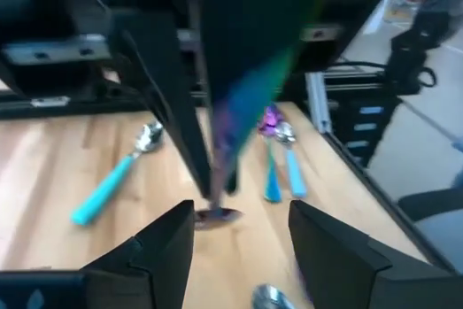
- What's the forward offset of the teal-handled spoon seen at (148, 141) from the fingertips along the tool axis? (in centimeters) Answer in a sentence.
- Moving straight along its axis, the tool tip reaches the level of the teal-handled spoon seen at (148, 141) after 30.5cm.
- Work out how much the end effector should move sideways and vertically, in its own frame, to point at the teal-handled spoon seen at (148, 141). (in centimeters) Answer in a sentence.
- To line the gripper up with the teal-handled spoon seen at (148, 141) in its own frame, it should move 11.1cm to the left and 5.9cm down.
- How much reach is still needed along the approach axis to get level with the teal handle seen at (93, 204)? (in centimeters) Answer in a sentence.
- The axial distance from the jaws to the teal handle seen at (93, 204) is 17.6cm.
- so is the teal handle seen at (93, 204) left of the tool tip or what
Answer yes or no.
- Yes.
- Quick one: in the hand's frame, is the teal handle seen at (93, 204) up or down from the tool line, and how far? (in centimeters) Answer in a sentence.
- The up/down offset of the teal handle seen at (93, 204) from the tool axis, in the gripper frame, is 9.3cm down.
